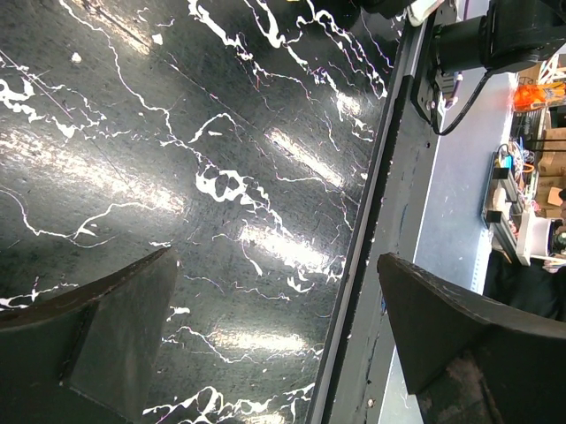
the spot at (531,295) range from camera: 100 cm
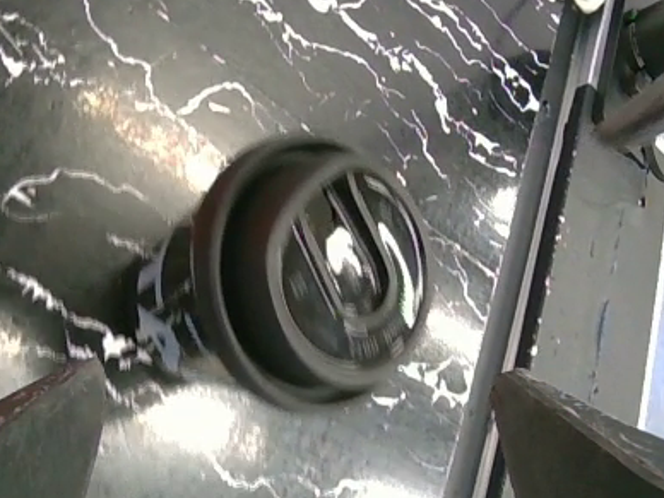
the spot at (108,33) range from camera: 29 cm
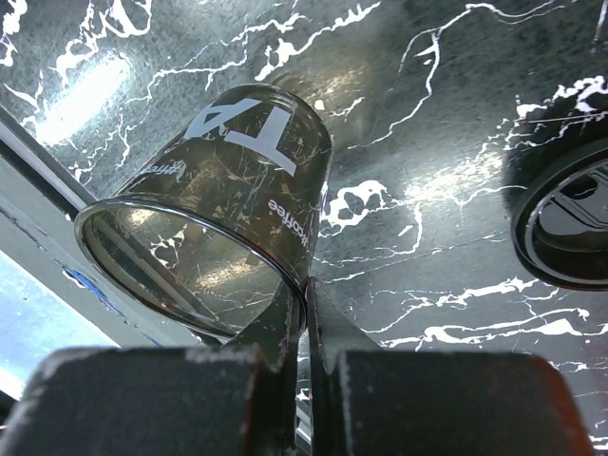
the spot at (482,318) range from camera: 26 cm
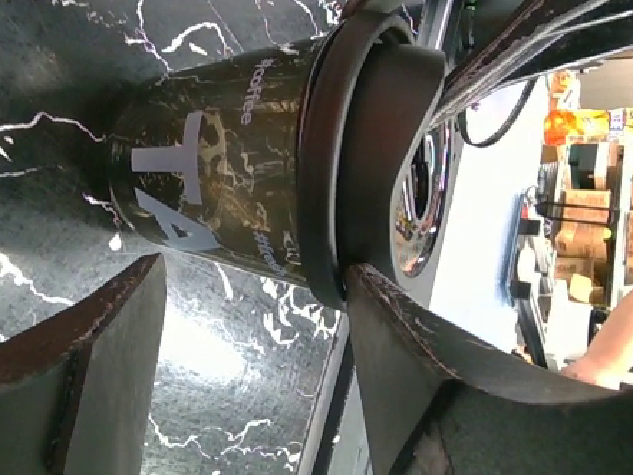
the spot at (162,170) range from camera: 17 cm
